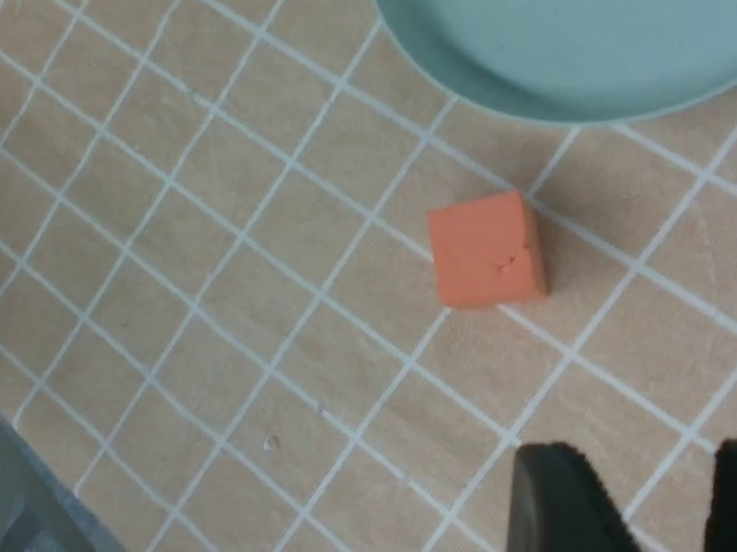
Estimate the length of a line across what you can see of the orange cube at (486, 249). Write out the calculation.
Real size ≈ 3.9 cm
Endpoints: (477, 198), (496, 305)
Apparent size = √((496 - 477)² + (305 - 198)²) = 109 px
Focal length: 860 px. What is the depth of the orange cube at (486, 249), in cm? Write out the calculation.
Depth = focal length × real size / apparent size = 860 × 3.9 / 109 = 30.8 cm
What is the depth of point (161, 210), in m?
0.40
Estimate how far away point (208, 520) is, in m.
0.38
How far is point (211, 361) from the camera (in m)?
0.39
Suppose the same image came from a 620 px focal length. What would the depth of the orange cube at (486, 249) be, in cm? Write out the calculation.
Depth = focal length × real size / apparent size = 620 × 3.9 / 109 = 22.2 cm
